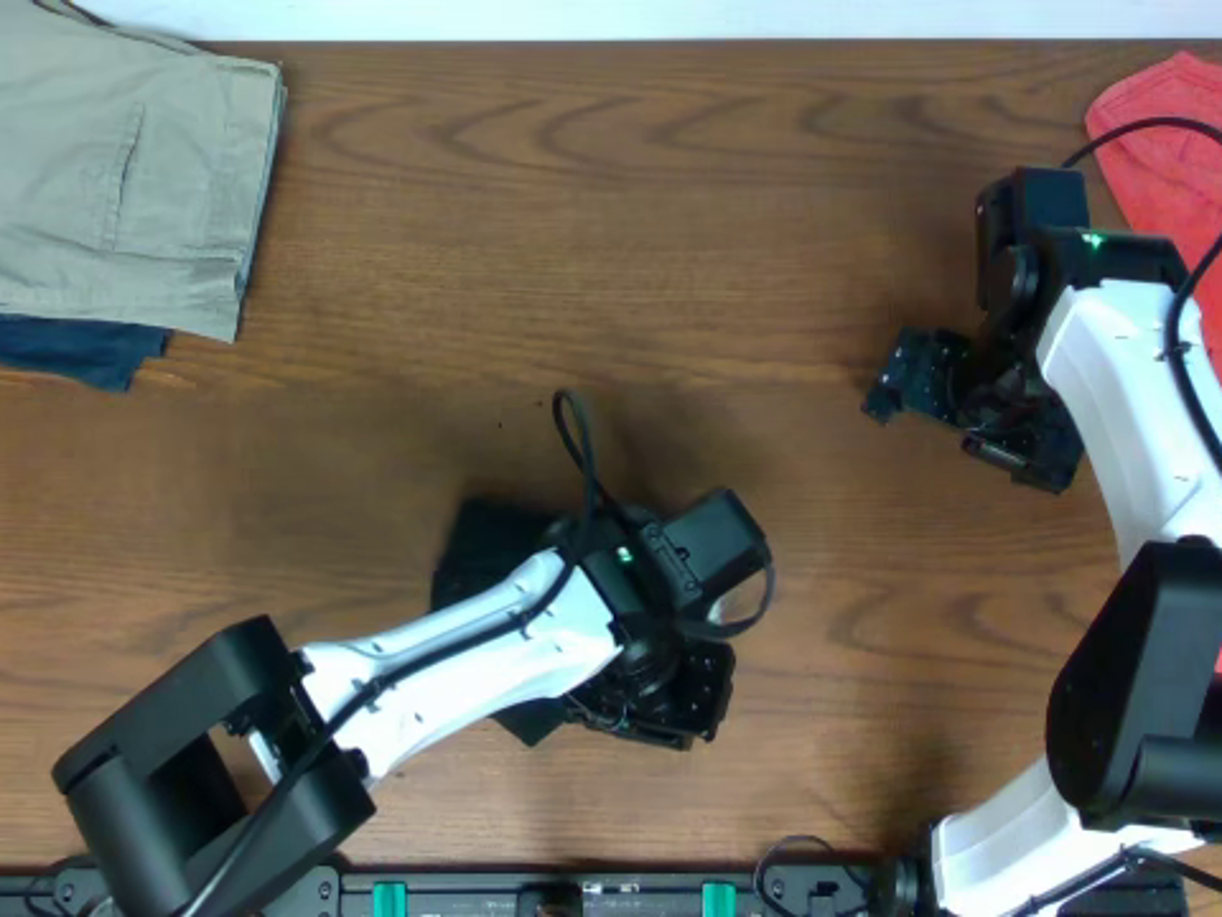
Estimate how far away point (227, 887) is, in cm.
43.5
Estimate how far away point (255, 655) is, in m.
0.446
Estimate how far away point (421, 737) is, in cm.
47.5
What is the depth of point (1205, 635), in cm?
44.0
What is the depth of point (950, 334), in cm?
78.3
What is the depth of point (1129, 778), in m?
0.462
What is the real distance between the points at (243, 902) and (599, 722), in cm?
36.1
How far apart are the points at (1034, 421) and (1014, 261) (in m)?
0.186
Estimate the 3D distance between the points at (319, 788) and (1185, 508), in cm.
36.0
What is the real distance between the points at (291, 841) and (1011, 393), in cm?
50.3
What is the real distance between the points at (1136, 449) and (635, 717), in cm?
33.9
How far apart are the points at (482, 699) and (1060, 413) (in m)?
0.472
